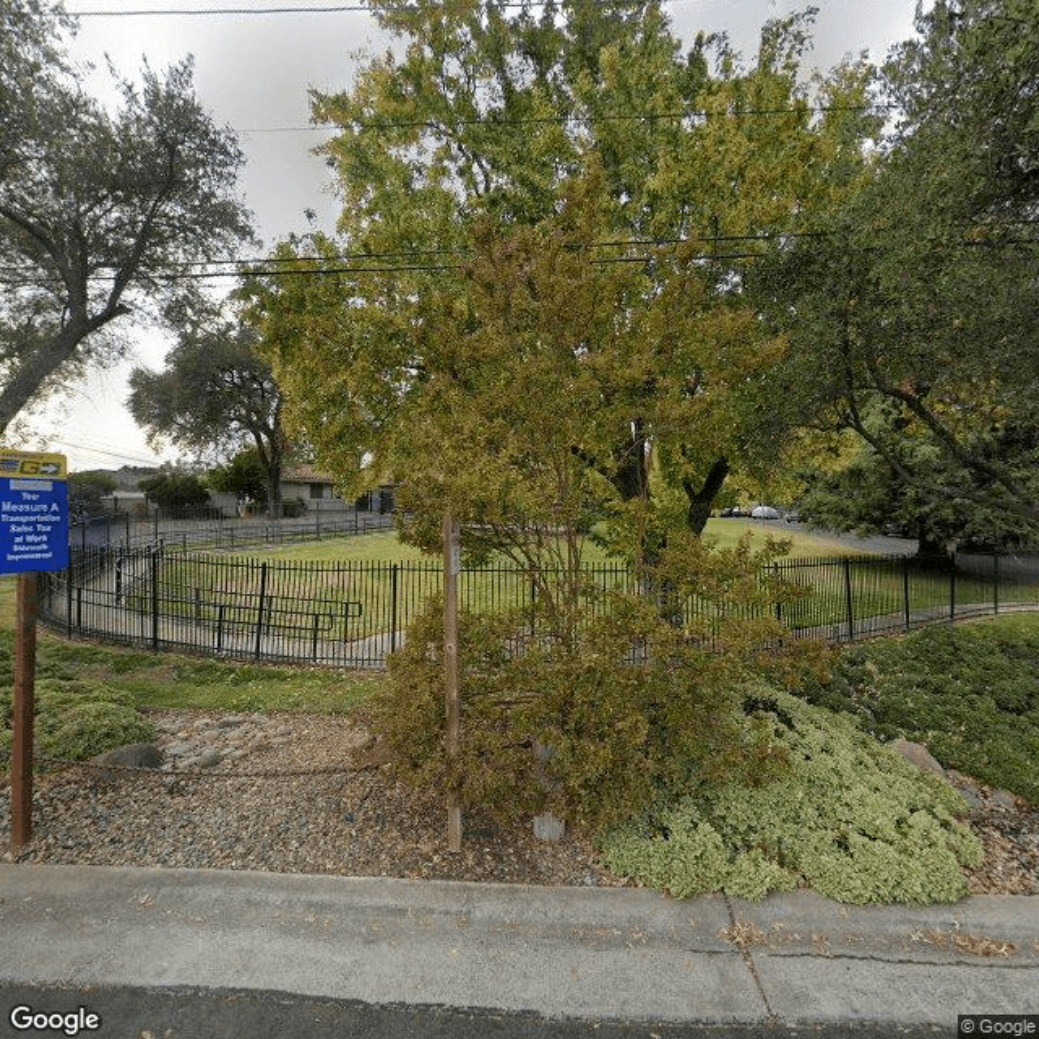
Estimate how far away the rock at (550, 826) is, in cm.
407.0
